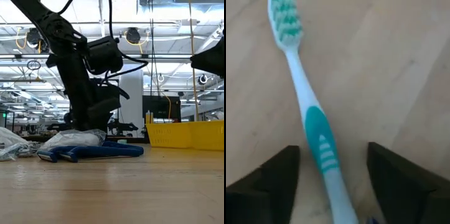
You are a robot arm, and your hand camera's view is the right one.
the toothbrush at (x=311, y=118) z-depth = 9.0 cm
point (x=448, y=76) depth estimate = 9.8 cm
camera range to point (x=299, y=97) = 9.1 cm
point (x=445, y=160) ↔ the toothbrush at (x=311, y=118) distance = 6.5 cm
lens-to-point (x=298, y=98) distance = 9.1 cm
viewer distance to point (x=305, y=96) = 9.1 cm
